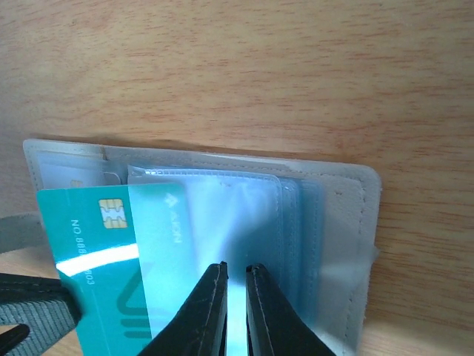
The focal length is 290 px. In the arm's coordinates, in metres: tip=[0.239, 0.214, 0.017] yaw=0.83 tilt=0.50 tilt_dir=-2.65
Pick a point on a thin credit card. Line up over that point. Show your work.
Thin credit card: pixel (121, 239)
Going straight down, the gripper lands at: (240, 275)
Gap right in the picture ≈ -0.041 m
Gap up in the picture ≈ 0.010 m
Picture right, in the arm's axes = (cos(yaw), sin(yaw)) = (cos(0.83), sin(0.83)) = (0.675, 0.738)
Picture up, in the arm's axes = (-sin(yaw), cos(yaw)) = (-0.738, 0.675)
Move = gap right × picture right + gap up × picture up = -0.041 × (0.675, 0.738) + 0.010 × (-0.738, 0.675) = (-0.035, -0.024) m
Target = tip + move = (0.239, 0.214) + (-0.035, -0.024) = (0.204, 0.190) m
Distance to move = √((-0.035)² + (-0.024)²) = 0.042 m
Lined up to begin with (within 0.02 m)? 0.042 ≥ 0.02, so no
